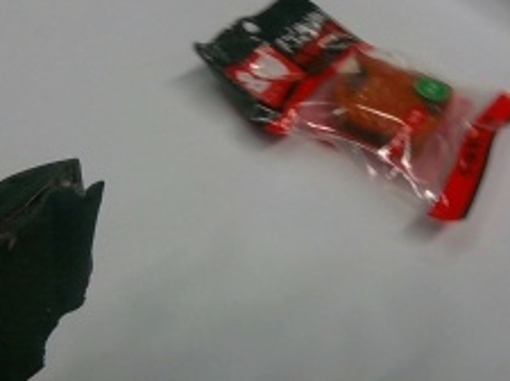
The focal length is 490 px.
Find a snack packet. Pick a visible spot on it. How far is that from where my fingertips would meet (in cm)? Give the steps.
Where the fingertips would meet: pixel (325, 196), depth ≈ 11.4 cm
Snack packet: pixel (325, 89), depth ≈ 24.7 cm
Forward = object depth - fingertip depth = 24.7 - 11.4 = 13.3 cm
Right of the fingertips ≈ 1.1 cm
Down from the fingertips ≈ -4.5 cm
Distance = √(forward² + right² + down²) = √(13.3² + 1.1² + (-4.5)²) = 14.1 cm
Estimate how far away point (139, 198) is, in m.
0.215
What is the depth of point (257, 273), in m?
0.196
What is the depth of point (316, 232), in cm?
21.2
